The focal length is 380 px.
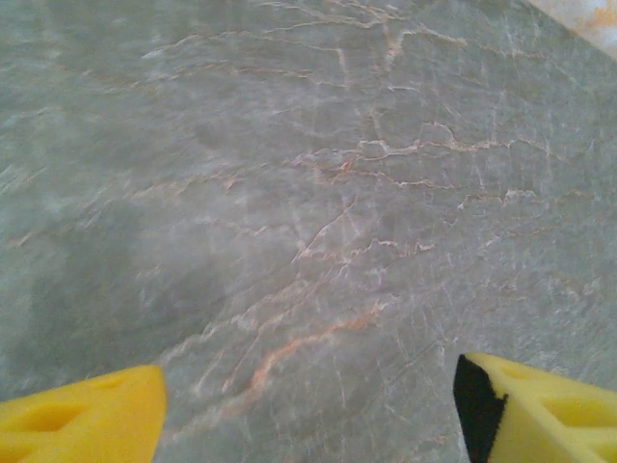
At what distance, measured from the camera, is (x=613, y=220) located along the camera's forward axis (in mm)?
352

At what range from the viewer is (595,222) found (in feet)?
1.104

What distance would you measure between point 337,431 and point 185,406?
89mm

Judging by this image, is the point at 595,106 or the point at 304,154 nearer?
the point at 304,154

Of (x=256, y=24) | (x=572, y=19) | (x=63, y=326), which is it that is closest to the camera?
(x=63, y=326)

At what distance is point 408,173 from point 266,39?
112 millimetres

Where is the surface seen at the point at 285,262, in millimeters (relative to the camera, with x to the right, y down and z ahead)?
(-9, 16, 197)

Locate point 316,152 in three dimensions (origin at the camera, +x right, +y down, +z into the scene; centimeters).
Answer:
(0.7, -4.3, 20.5)

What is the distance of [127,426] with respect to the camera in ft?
0.237

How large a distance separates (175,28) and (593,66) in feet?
1.179

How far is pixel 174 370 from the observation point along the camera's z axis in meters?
0.171

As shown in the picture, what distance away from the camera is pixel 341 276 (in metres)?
0.212

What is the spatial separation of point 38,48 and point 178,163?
6.7 centimetres

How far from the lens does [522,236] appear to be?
28.8 cm

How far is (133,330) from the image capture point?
0.163m

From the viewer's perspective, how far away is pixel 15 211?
0.473 feet

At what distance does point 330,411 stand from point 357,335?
0.044 m

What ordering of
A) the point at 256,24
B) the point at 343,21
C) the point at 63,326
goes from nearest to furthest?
the point at 63,326, the point at 256,24, the point at 343,21

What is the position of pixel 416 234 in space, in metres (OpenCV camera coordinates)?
(0.071, 0.002, 0.238)

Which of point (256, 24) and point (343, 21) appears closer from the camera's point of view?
point (256, 24)

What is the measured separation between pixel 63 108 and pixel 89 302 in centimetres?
7.9

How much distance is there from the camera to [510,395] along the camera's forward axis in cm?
6.8

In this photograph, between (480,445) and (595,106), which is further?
(595,106)
